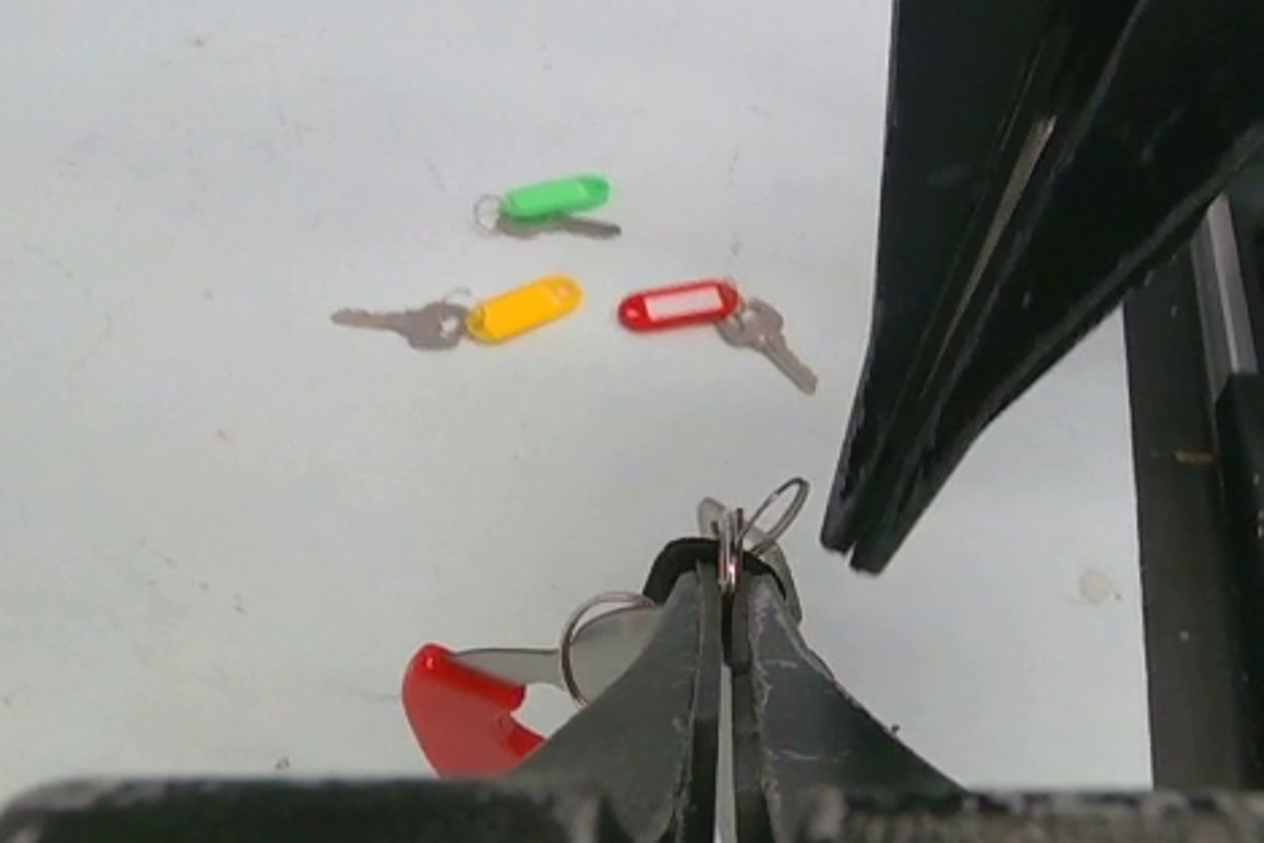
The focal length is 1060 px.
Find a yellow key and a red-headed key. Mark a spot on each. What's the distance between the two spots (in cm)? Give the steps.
Yellow key: at (546, 301), depth: about 42.3 cm
Red-headed key: at (703, 301), depth: about 42.6 cm
Gap across the image: about 6.3 cm
Depth gap = 42.6 - 42.3 = 0.3 cm
Total distance = sqrt(gap across the image^2 + depth gap^2) = sqrt(6.3^2 + 0.3^2) = 6.3 cm
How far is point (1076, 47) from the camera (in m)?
0.107
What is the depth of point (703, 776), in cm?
8.2
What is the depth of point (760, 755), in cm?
8.4
